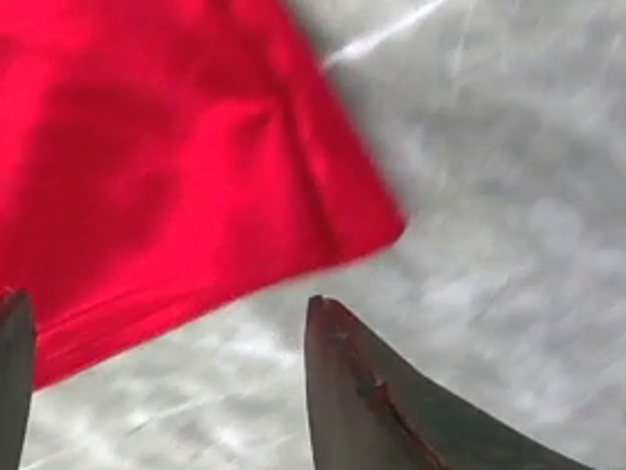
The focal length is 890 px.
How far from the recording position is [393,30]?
7.87 inches

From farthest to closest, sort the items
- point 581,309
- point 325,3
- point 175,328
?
point 175,328
point 581,309
point 325,3

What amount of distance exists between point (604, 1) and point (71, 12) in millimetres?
118

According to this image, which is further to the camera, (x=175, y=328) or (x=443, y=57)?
(x=175, y=328)

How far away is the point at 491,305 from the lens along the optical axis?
23.5 cm

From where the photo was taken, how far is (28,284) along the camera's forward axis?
0.252 metres

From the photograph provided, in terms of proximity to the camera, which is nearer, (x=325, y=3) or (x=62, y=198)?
(x=325, y=3)

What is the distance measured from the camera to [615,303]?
0.752 feet

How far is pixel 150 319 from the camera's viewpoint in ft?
0.829

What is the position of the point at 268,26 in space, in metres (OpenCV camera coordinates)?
(-0.010, -0.047, 0.202)

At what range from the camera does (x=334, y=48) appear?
0.669ft

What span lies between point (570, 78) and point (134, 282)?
0.124 m

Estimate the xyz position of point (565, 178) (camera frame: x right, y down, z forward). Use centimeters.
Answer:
(5.7, -1.3, 21.3)

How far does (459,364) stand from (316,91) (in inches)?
3.40

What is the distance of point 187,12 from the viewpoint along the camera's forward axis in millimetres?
203

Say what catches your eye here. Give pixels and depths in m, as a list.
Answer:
- grey marbled table [588,10]: 0.192 m

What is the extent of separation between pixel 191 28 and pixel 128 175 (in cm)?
4.5

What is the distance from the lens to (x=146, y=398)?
0.272 meters
